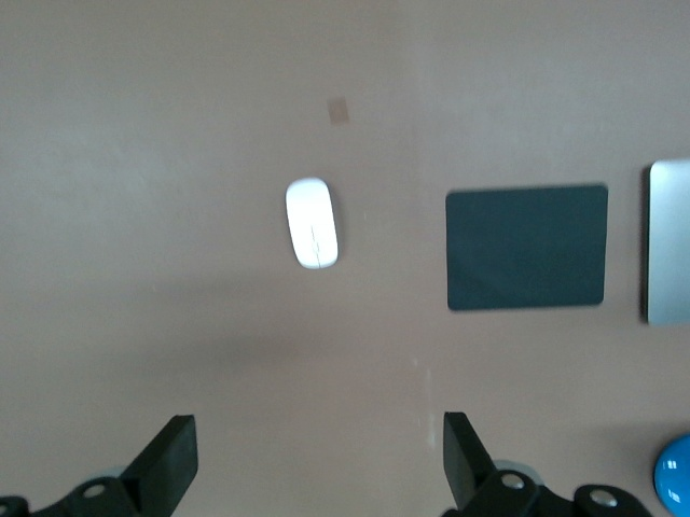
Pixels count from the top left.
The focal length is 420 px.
Give me the side offset to the white mouse, measured from the fingertips. I need it in centimeters.
Answer: left: 4.3
From the fingertips, how far forward (along the gripper axis) is the white mouse? I need it in centimeters. Number only.
Answer: 38.8
up or down in the picture so the gripper points at the white mouse
Answer: up
